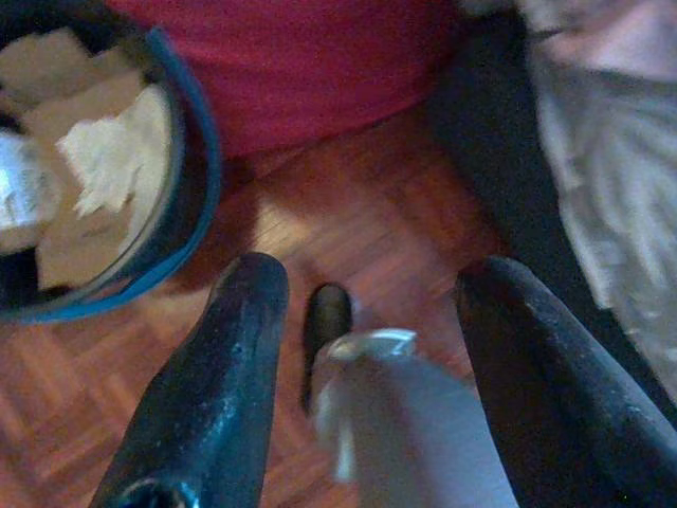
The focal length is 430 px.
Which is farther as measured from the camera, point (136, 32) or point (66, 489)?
point (66, 489)

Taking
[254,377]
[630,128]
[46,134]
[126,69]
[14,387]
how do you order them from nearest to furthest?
[254,377] < [630,128] < [126,69] < [46,134] < [14,387]

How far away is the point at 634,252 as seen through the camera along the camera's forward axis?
0.355 m

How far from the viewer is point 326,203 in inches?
24.66

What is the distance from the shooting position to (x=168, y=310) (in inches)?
23.95

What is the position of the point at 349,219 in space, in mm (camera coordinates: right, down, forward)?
(19, -51, 628)

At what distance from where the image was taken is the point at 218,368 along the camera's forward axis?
61 millimetres

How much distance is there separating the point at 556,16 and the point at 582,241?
21.4cm

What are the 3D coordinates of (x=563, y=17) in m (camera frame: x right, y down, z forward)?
(0.150, -0.157, 0.275)

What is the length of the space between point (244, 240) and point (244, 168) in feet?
0.345

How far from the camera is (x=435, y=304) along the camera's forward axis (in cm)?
63.2

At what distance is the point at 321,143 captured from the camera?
619 millimetres

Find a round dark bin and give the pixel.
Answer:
[196, 159]

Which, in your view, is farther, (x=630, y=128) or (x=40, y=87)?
(x=40, y=87)

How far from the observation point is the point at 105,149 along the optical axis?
1.476 feet

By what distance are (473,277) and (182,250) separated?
400mm

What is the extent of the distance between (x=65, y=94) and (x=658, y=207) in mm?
566

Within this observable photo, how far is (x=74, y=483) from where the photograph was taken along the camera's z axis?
1.952 ft

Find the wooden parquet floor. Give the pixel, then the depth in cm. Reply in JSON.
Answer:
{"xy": [349, 223], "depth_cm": 62.8}
